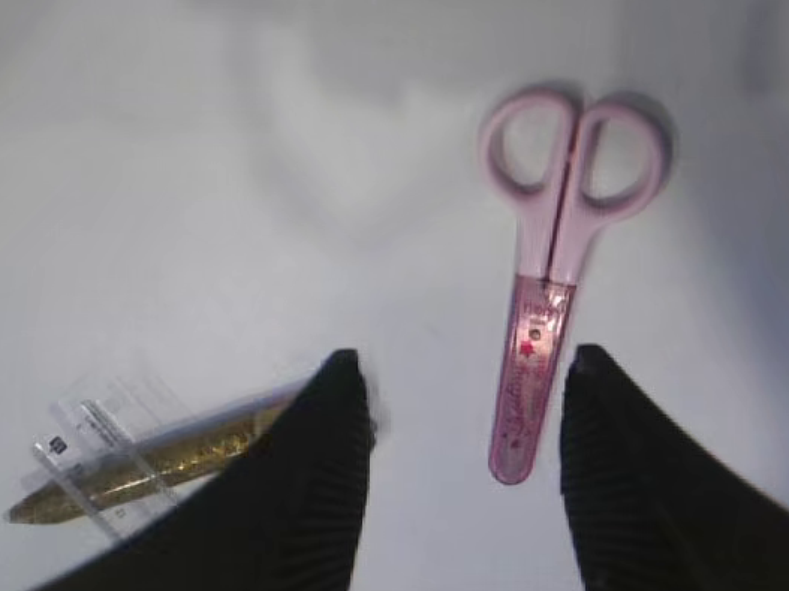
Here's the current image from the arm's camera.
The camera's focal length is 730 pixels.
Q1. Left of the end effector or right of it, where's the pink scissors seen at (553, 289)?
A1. Right.

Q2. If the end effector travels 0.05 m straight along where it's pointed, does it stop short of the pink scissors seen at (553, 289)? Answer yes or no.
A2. Yes.

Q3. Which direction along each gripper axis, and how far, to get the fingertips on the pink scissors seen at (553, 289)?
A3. Right by 0.030 m, down by 0.039 m, forward by 0.091 m.

